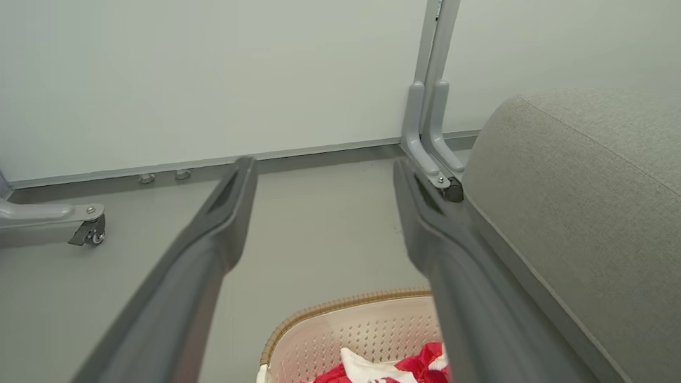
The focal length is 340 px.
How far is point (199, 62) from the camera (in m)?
0.693
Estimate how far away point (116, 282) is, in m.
0.626
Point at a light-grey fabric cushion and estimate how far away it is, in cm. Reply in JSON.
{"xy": [612, 181], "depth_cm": 41.4}
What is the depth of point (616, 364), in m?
0.403
